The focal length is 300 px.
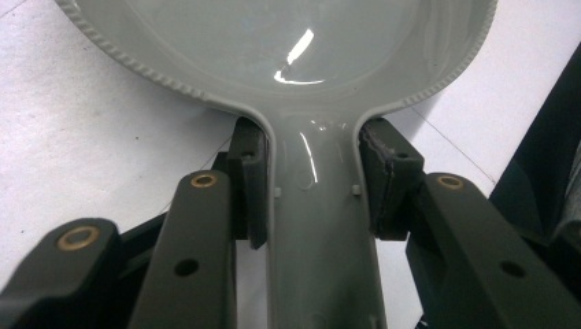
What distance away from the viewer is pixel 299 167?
95 millimetres

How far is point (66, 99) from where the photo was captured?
10.8cm

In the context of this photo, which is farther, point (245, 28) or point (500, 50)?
point (500, 50)

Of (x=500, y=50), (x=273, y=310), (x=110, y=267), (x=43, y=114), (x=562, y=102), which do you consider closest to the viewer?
(x=110, y=267)

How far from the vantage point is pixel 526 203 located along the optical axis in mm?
216

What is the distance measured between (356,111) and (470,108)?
77mm

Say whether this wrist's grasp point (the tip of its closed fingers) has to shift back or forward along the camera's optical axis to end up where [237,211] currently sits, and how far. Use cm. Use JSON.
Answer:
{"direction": "back", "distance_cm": 2.5}

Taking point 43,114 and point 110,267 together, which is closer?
point 110,267

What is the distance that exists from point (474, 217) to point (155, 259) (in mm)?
66

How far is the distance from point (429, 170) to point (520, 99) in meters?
0.07

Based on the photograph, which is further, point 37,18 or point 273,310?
point 37,18

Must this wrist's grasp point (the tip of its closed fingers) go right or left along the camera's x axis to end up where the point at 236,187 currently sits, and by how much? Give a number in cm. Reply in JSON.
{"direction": "left", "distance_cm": 1.9}

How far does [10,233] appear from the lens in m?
0.10

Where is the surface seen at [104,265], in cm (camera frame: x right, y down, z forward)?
(-3.5, 1.9, 5.5)

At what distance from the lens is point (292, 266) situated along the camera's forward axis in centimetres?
8.7

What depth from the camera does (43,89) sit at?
10.7cm

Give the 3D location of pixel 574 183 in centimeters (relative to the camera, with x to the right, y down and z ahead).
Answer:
(20.4, 1.3, 21.3)

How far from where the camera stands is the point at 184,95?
0.283 ft

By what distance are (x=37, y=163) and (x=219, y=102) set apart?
7.0 cm

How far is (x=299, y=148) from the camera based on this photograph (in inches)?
3.82

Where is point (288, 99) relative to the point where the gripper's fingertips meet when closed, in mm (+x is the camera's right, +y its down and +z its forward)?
(-6, -20, 4)

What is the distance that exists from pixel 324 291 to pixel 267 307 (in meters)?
0.02

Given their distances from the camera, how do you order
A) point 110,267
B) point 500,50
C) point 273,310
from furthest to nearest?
1. point 500,50
2. point 273,310
3. point 110,267

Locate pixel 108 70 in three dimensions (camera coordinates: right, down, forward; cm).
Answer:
(-6.9, -3.6, 11.3)

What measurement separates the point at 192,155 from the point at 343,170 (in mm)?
58

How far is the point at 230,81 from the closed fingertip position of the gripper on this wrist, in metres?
0.04

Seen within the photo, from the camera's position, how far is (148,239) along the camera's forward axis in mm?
71
